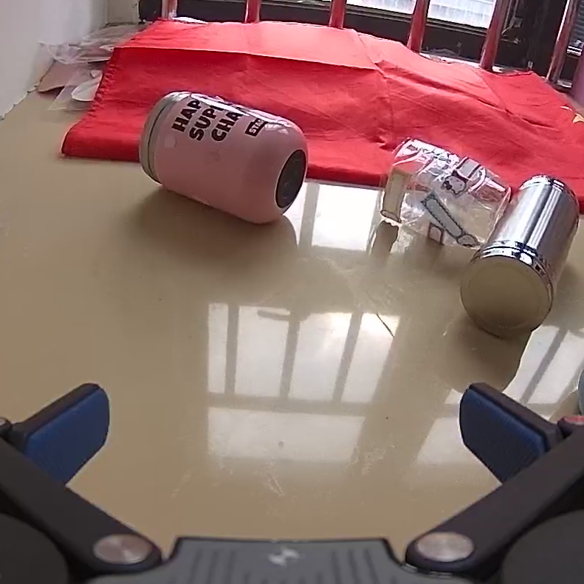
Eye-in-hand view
**Would the pink cup @ (233, 158) be too wide for fingers opened to 10 centimeters?**
No.

**Across the image, toward the pink cup @ (233, 158), which way does the red cloth @ (360, 94) need to go? Left or right?**
left

**In comparison to the red cloth @ (360, 94), how is the pink cup @ (233, 158) placed relative to the camera: farther or closer?**
closer

